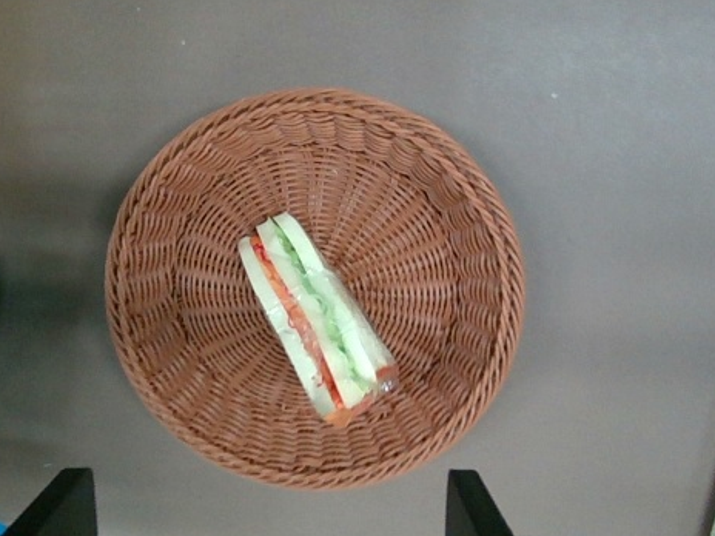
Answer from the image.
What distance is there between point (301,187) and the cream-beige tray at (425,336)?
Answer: no cream-beige tray in this image
Locate the round reddish-brown wicker basket with one point.
Answer: (170,201)
Give a pixel on a sandwich, and its distance along the optical axis in meters.
Answer: (316,318), 0.381 m
